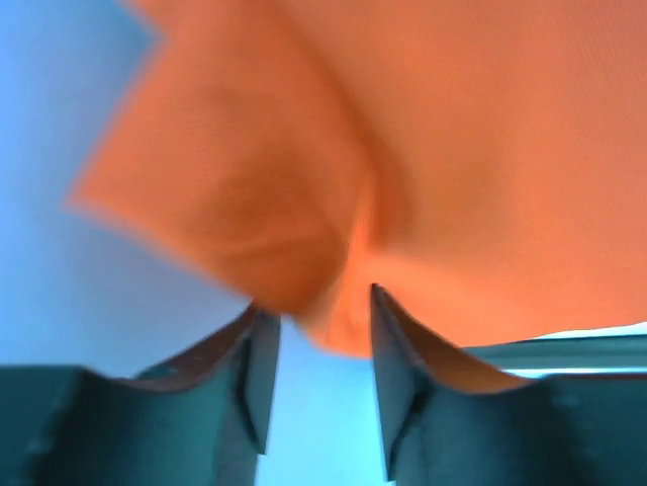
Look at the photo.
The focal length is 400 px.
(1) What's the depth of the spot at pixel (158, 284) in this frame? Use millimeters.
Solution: about 153 mm
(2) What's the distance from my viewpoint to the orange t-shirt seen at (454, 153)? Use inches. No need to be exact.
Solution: about 6 in
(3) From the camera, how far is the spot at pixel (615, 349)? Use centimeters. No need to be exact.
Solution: about 22 cm
